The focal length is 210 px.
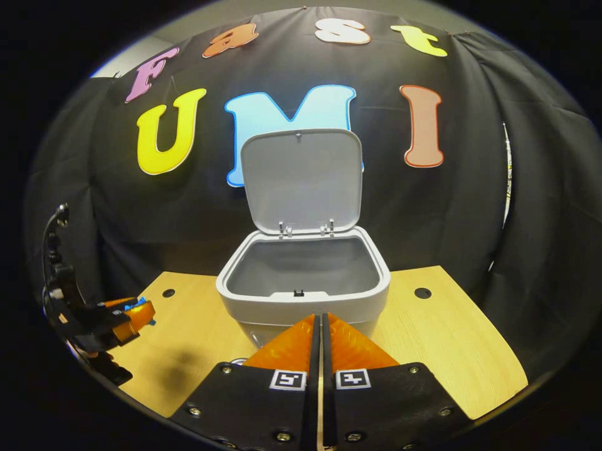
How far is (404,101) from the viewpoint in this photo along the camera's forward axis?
387 millimetres

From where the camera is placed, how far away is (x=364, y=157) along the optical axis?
1.515 ft

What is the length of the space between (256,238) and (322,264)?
0.137 metres

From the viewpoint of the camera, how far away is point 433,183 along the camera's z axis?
481 millimetres

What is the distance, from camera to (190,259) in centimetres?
64.1

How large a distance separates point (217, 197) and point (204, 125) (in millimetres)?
250

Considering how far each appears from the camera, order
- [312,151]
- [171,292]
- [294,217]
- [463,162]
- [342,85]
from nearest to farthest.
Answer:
[312,151]
[294,217]
[342,85]
[463,162]
[171,292]

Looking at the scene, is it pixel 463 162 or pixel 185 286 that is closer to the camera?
pixel 463 162

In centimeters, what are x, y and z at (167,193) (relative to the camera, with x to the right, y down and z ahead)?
(-43.6, -12.1, 53.8)

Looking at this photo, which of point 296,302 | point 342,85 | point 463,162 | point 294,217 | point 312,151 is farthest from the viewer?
point 463,162

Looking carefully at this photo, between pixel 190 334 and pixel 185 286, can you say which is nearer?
pixel 190 334

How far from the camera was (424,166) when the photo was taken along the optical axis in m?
0.459

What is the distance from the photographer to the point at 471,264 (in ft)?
1.685

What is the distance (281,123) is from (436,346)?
2.264 ft

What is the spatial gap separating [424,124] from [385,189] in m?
0.252

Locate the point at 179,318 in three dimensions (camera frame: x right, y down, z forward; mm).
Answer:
(-380, 311, 460)

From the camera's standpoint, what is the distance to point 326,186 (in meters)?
0.311

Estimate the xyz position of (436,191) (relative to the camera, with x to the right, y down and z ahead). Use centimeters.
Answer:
(39.7, -12.0, 49.0)

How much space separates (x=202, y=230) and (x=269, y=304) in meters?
0.495

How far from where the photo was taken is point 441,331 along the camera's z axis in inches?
12.49

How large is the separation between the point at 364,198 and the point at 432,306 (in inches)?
15.27

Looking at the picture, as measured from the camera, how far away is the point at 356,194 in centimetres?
31.1

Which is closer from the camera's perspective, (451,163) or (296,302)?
(296,302)
